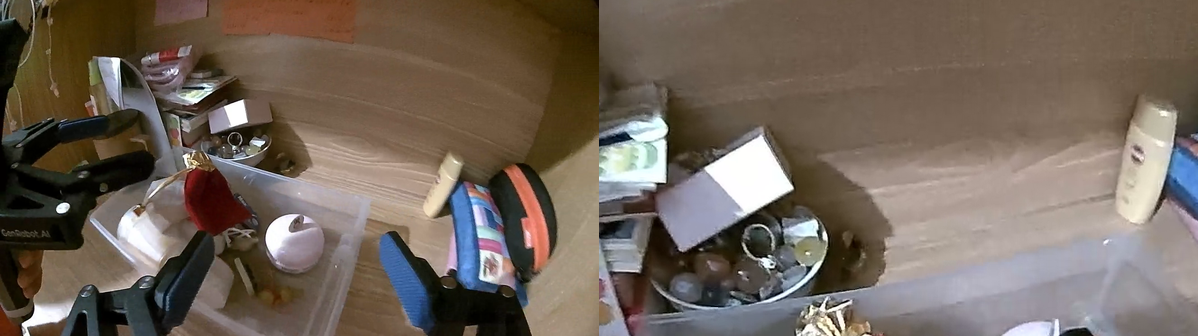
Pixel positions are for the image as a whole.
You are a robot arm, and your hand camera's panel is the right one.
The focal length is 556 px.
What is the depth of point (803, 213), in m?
0.338
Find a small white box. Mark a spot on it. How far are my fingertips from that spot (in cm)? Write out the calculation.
Where the fingertips would meet: pixel (824, 324), depth ≈ 13.1 cm
Small white box: pixel (722, 183), depth ≈ 28.8 cm
Ahead = object depth - fingertip depth = 28.8 - 13.1 = 15.7 cm
Right of the fingertips ≈ -5.4 cm
Down from the fingertips ≈ -3.3 cm
Straight-line distance = sqrt(ahead^2 + right^2 + down^2) = sqrt(15.7^2 + (-5.4)^2 + (-3.3)^2) = 16.9 cm
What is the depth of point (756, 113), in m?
0.348
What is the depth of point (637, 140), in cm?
26.5
